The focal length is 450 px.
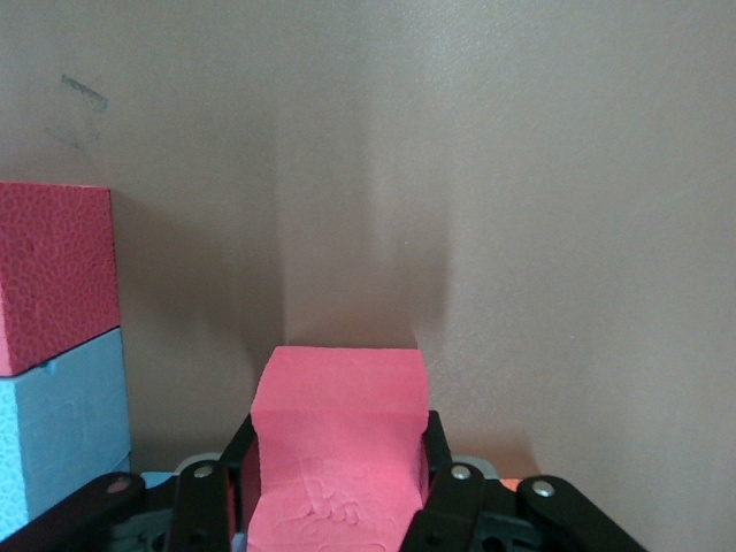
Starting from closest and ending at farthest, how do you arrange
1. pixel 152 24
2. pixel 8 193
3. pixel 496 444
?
1. pixel 8 193
2. pixel 152 24
3. pixel 496 444

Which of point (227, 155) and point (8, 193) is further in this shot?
point (227, 155)

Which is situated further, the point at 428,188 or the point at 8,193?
the point at 428,188

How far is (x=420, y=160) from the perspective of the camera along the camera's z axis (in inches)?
7.08

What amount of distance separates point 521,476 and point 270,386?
128 mm

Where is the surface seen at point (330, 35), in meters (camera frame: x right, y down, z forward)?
(-0.016, -0.096, 0.172)

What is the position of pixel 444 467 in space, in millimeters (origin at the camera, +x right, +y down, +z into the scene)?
(19, 50, 118)

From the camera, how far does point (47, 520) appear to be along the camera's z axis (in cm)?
9.5

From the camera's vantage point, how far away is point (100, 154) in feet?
0.590

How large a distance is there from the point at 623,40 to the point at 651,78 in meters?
0.018

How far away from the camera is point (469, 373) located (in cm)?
19.5

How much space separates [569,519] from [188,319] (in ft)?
0.520

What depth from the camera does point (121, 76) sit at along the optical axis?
17.5 cm

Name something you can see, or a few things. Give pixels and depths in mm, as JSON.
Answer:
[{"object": "red block", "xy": [337, 403], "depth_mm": 139}]

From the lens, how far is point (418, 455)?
0.458ft

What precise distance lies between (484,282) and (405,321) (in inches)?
1.47

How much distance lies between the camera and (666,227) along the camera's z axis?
0.184m

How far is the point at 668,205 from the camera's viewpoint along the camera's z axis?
0.598ft
